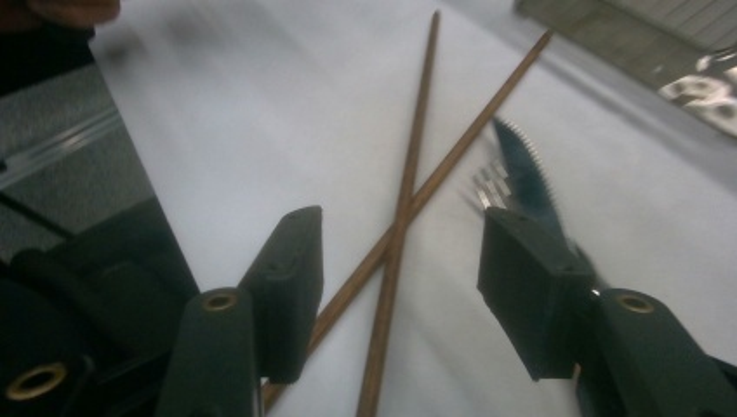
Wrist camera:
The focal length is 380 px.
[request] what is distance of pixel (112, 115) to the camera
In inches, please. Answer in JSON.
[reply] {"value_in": 43.8}
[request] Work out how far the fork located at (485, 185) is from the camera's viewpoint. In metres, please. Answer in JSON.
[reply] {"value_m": 0.181}
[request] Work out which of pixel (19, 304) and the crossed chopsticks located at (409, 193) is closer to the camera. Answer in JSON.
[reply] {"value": "crossed chopsticks located at (409, 193)"}
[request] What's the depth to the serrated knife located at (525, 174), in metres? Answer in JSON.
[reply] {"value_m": 0.166}
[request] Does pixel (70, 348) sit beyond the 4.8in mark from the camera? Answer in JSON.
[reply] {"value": true}
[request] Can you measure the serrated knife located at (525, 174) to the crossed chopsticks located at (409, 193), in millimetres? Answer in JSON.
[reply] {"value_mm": 53}
